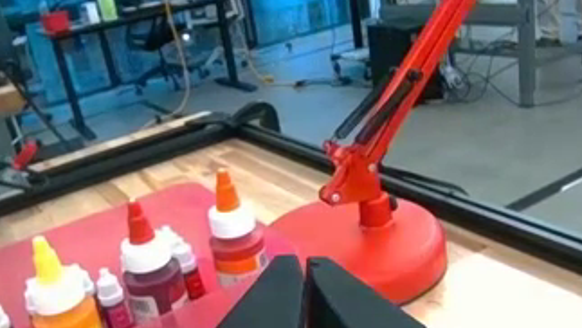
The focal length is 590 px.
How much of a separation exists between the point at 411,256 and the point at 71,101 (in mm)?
3886

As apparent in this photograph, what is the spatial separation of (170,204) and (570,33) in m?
3.75

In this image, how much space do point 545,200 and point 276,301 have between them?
2312mm

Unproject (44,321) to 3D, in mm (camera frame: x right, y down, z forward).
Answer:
(-149, 95, 341)

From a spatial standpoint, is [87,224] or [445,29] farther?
[87,224]

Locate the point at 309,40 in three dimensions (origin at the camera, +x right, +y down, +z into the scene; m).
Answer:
(0.138, -0.995, 4.831)

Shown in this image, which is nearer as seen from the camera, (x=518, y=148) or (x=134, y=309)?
(x=134, y=309)

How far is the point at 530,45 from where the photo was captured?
3.17 metres

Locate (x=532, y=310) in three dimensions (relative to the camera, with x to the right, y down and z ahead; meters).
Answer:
(0.155, 0.095, 0.383)

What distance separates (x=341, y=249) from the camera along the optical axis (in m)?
0.44

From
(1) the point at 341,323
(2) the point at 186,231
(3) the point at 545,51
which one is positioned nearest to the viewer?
(1) the point at 341,323

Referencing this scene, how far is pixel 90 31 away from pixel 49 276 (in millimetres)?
3699

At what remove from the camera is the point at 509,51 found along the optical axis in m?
3.55

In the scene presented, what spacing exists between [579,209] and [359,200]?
1.91m

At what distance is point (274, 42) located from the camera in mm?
4740

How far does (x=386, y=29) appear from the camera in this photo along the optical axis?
352.8 centimetres

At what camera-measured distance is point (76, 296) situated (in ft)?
1.15

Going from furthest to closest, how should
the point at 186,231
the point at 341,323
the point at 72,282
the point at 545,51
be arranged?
the point at 545,51 → the point at 186,231 → the point at 72,282 → the point at 341,323

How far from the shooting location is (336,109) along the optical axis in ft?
12.01

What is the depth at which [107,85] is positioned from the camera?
429.4 cm

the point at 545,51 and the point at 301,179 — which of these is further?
the point at 545,51

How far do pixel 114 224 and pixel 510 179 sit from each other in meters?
2.12

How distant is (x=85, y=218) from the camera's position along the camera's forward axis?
1.930ft
